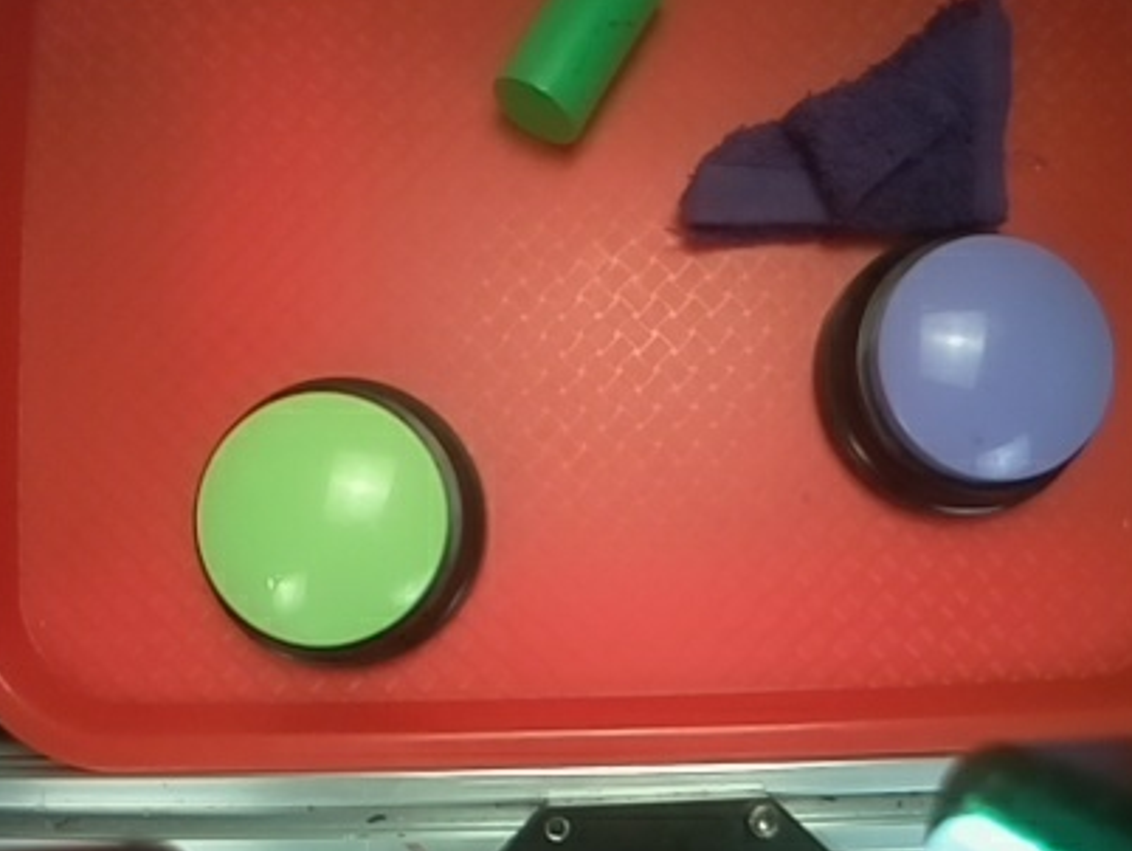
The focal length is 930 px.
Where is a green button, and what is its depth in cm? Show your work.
Position in the image: (325, 517)
Opposite edges: (195, 519), (457, 519)
Apparent size = 457 - 195 = 262 px
True size ≈ 7.1 cm
Distance from the camera = focal length × true size / apparent size = 930 × 7.1 / 262 = 25.2 cm
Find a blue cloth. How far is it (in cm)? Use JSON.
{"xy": [871, 142], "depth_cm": 26.6}
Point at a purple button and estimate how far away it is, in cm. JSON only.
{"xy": [970, 362], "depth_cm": 25.5}
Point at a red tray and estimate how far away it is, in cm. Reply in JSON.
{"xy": [71, 691], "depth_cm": 27.6}
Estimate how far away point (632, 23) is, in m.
0.270
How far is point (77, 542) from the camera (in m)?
0.280
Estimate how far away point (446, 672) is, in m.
0.282
